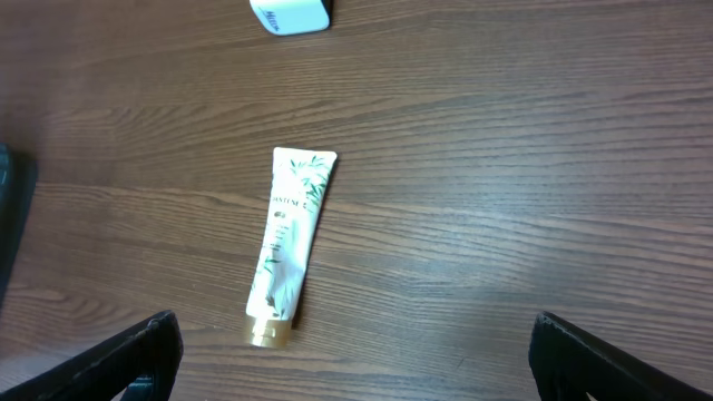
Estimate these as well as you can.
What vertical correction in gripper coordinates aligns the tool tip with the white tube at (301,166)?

Down 2.5 in.

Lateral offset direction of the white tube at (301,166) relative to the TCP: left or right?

Left.

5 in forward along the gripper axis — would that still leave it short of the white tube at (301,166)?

Yes.

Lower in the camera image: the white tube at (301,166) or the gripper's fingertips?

The gripper's fingertips.

